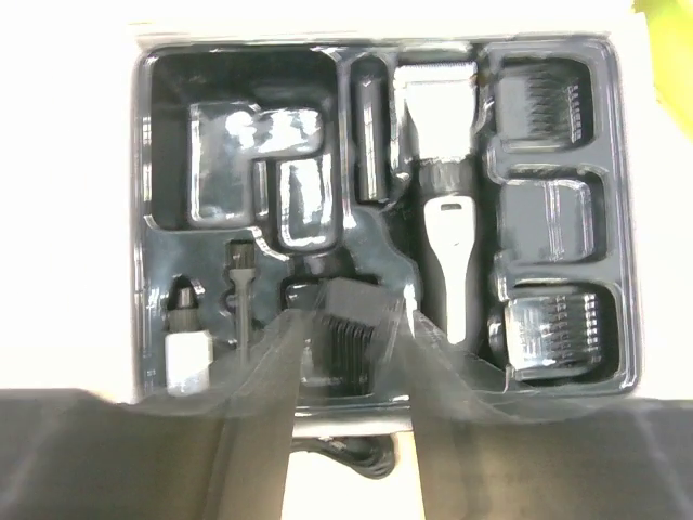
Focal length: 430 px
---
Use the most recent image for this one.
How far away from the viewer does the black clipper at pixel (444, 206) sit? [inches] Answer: 8.8
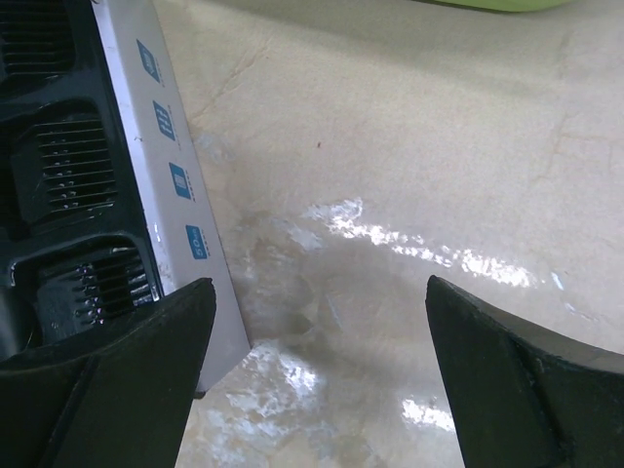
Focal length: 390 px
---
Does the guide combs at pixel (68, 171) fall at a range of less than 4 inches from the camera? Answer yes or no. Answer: no
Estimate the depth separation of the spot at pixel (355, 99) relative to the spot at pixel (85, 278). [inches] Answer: 2.3
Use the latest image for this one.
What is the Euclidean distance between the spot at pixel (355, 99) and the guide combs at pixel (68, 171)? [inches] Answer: 5.4
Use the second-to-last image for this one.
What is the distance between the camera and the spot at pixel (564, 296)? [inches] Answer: 8.9
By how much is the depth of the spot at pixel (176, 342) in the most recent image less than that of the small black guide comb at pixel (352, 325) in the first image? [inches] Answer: 4.2
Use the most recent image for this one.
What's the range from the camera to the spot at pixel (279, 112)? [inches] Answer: 8.1
